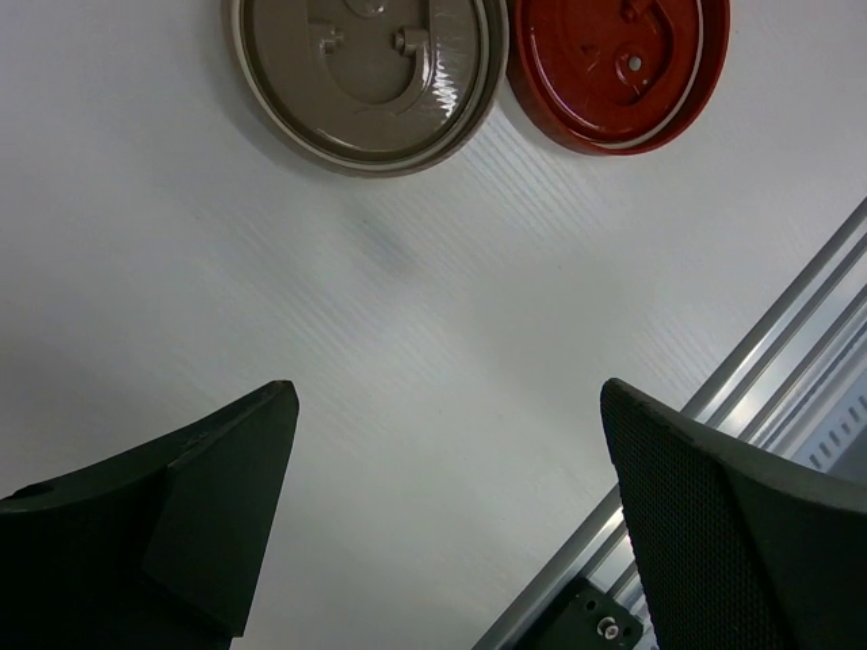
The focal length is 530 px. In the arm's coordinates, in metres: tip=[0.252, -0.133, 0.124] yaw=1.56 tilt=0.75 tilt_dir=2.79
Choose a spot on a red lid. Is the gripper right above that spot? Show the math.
Red lid: at (612, 75)
Spot straight below the gripper: (378, 326)
Gap right in the image ≈ 0.119 m
Gap up in the image ≈ 0.120 m
Image right, in the arm's axes = (cos(yaw), sin(yaw)) = (cos(1.56), sin(1.56)) = (0.011, 1.000)
Image up, in the arm's axes = (-sin(yaw), cos(yaw)) = (-1.000, 0.011)
Move = gap right × image right + gap up × image up = 0.119 × (0.011, 1.000) + 0.120 × (-1.000, 0.011) = (-0.119, 0.120) m
Goal = tip + move = (0.252, -0.133) + (-0.119, 0.120) = (0.133, -0.013) m
Distance to move = √((-0.119)² + 0.120²) = 0.169 m
Lined up (within 0.02 m)? 0.169 ≥ 0.02, so no
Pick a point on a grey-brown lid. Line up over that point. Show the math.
Grey-brown lid: at (377, 87)
Spot straight below the gripper: (378, 326)
Gap right in the image ≈ 0.001 m
Gap up in the image ≈ 0.107 m
Image right, in the arm's axes = (cos(yaw), sin(yaw)) = (cos(1.56), sin(1.56)) = (0.011, 1.000)
Image up, in the arm's axes = (-sin(yaw), cos(yaw)) = (-1.000, 0.011)
Move = gap right × image right + gap up × image up = 0.001 × (0.011, 1.000) + 0.107 × (-1.000, 0.011) = (-0.107, 0.002) m
Goal = tip + move = (0.252, -0.133) + (-0.107, 0.002) = (0.145, -0.131) m
Distance to move = √((-0.107)² + 0.002²) = 0.107 m
Lined up before the move (within 0.02 m)? 0.107 ≥ 0.02, so no
